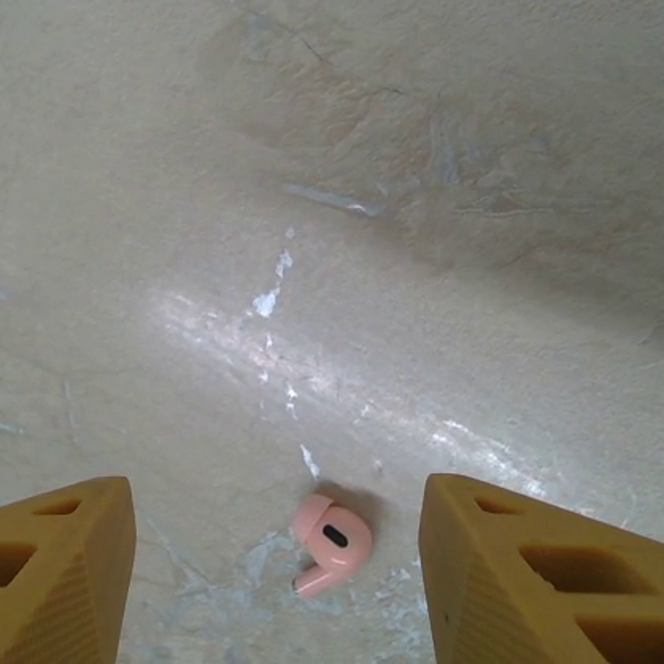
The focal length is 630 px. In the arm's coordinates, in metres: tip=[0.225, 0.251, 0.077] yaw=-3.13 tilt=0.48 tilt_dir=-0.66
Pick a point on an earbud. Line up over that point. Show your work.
Earbud: at (329, 542)
Going straight down, the gripper lands at: (383, 371)
Gap right in the picture ~ -0.010 m
Gap up in the picture ~ -0.043 m
Picture right, in the arm's axes = (cos(yaw), sin(yaw)) = (cos(-3.13), sin(-3.13)) = (-1.000, -0.012)
Picture up, in the arm's axes = (-sin(yaw), cos(yaw)) = (0.012, -1.000)
Move = gap right * picture right + gap up * picture up = -0.010 * (-1.000, -0.012) + (-0.043) * (0.012, -1.000) = (0.009, 0.043) m
Goal = tip + move = (0.225, 0.251) + (0.009, 0.043) = (0.234, 0.294) m
Length of the move = sqrt(0.009**2 + 0.043**2) = 0.044 m
Lined up before moving (within 0.02 m)? 0.044 >= 0.02, so no
